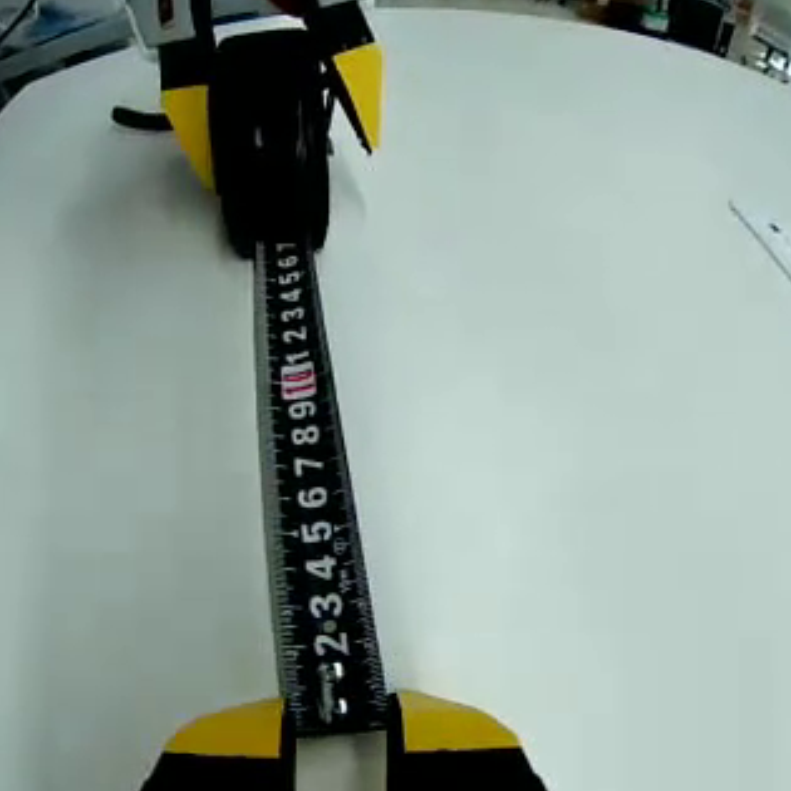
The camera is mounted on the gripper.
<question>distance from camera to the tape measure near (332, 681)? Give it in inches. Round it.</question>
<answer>I'd estimate 5 in.</answer>
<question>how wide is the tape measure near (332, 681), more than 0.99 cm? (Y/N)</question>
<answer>Y</answer>
